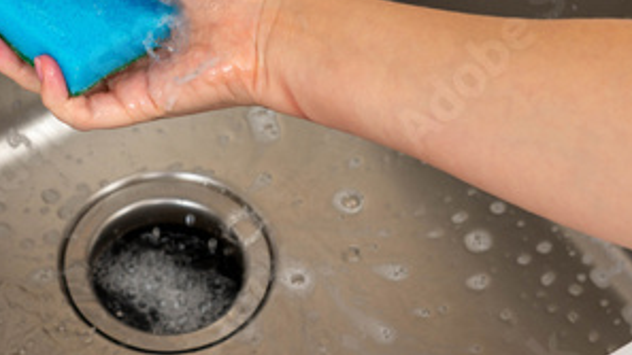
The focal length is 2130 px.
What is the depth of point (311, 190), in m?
1.066
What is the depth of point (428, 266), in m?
1.028
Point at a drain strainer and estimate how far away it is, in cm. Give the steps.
Location: (167, 262)
Edge pixels: (60, 264), (271, 262)
Span in pixels = √((271 − 60)² + (264 − 262)²) = 211 px
True span ≈ 10.4 cm
Depth = focal length × true span ÷ span in pixels = 2130 × 10.4 ÷ 211 = 105.0 cm
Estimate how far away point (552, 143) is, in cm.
84.2
